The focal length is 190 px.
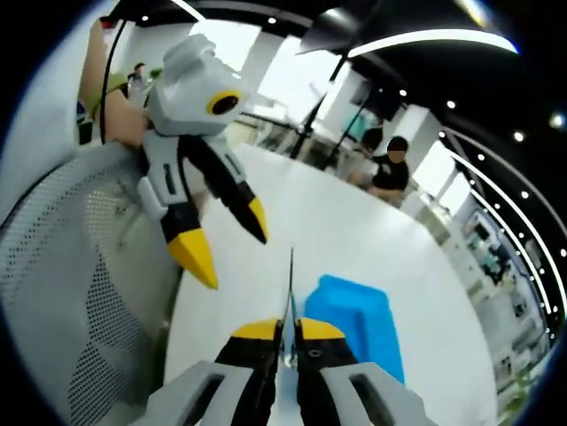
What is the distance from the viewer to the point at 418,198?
2472mm

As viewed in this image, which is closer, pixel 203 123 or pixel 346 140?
pixel 203 123

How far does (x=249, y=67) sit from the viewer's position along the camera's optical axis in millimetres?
2771

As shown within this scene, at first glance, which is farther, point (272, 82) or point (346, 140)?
point (272, 82)

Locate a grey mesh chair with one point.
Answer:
(81,294)

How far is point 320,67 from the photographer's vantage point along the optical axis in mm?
2747

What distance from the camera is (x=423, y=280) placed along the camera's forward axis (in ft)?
1.493

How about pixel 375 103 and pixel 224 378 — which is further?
pixel 375 103

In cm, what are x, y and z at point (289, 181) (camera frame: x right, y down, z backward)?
(0.8, -12.8, -52.1)

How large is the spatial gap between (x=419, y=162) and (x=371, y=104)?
256.1 centimetres

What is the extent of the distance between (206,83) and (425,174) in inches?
208.47

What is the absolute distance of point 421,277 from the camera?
0.460 metres

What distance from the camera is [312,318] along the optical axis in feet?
0.681

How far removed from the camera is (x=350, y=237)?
17.16 inches

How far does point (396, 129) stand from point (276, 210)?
4503 millimetres

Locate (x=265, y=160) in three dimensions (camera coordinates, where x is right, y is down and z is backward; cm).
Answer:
(-6.8, -21.4, -57.4)

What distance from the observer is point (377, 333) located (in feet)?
0.717

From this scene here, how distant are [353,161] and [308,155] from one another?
0.676 meters
